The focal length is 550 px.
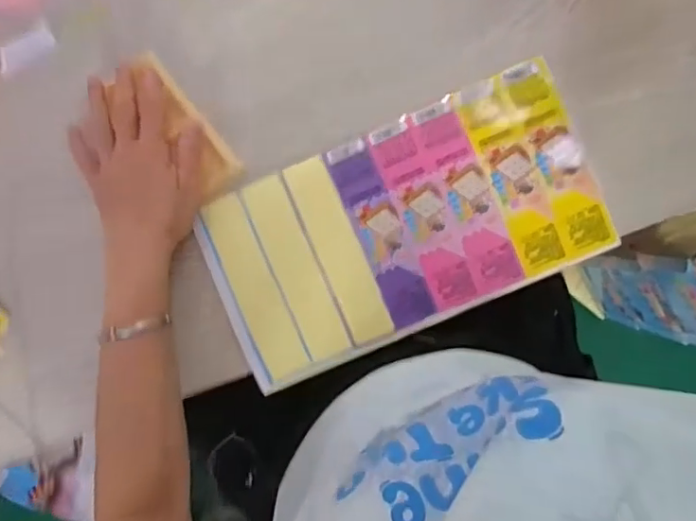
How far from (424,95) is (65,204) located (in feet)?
1.273

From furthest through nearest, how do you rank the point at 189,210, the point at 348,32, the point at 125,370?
the point at 348,32, the point at 189,210, the point at 125,370

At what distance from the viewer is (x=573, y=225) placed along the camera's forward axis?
48.0cm

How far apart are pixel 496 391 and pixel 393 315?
149 millimetres

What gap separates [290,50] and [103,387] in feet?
1.116

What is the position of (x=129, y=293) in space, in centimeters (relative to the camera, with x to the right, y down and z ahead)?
(-17.3, 2.6, 42.6)

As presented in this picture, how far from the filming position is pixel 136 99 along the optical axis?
46.4 centimetres

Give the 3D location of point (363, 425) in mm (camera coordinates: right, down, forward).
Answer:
(12, 136, 456)

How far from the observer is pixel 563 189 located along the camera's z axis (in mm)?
476

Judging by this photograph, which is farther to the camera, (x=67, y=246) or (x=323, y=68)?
(x=67, y=246)

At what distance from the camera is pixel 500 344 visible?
51.0cm

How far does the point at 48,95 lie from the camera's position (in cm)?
53.1

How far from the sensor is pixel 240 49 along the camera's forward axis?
511mm

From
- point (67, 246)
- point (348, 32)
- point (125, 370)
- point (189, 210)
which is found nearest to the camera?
point (125, 370)

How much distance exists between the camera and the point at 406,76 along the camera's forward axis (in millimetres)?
514

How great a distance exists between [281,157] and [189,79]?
0.360ft

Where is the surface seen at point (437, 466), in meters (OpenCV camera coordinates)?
(0.052, 0.121, 0.326)

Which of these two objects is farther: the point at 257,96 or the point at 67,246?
the point at 67,246

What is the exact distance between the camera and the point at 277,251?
18.78 inches

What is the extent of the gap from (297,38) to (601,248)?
13.09 inches

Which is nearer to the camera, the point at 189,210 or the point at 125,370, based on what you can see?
the point at 125,370

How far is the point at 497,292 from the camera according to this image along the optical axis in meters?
0.478

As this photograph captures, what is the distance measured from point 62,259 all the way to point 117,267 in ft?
0.659
